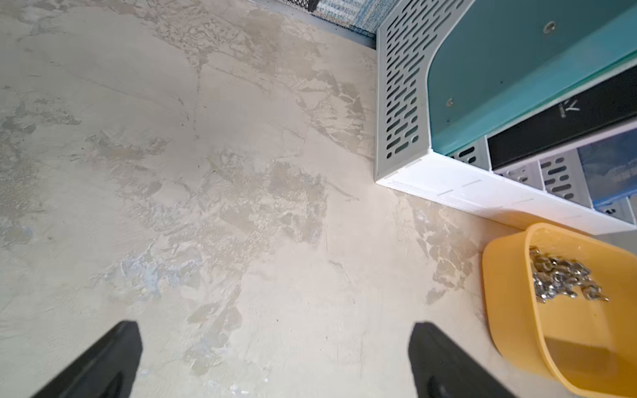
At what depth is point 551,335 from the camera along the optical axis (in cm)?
43.3

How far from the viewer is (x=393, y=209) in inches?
15.07

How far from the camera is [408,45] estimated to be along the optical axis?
38.3 centimetres

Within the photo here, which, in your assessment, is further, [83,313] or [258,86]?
[258,86]

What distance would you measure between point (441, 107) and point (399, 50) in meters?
0.14

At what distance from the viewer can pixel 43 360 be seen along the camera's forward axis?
0.20 metres

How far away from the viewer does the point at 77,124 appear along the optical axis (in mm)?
244

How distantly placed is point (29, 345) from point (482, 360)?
44.8 cm

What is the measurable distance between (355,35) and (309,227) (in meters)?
0.32

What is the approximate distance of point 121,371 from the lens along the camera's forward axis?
7.8 centimetres

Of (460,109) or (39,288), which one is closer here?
(39,288)

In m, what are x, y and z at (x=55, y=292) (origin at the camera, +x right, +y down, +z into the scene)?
(-0.215, 0.073, 0.212)

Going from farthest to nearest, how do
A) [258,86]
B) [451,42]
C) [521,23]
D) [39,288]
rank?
[258,86], [451,42], [521,23], [39,288]

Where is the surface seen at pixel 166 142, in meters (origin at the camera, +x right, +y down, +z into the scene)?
(-0.161, -0.055, 0.278)

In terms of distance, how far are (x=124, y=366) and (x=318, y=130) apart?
31.9 cm

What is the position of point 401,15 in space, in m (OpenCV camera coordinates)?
(0.118, -0.250, 0.415)

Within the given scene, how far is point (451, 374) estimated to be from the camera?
88mm

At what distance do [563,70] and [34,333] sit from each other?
42.7 cm

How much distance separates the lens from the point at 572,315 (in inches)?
18.17

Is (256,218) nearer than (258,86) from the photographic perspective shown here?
Yes

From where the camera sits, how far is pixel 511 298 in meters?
0.36

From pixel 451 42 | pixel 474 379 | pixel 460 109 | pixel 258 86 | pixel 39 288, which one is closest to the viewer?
pixel 474 379

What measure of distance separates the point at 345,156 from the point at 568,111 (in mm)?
212
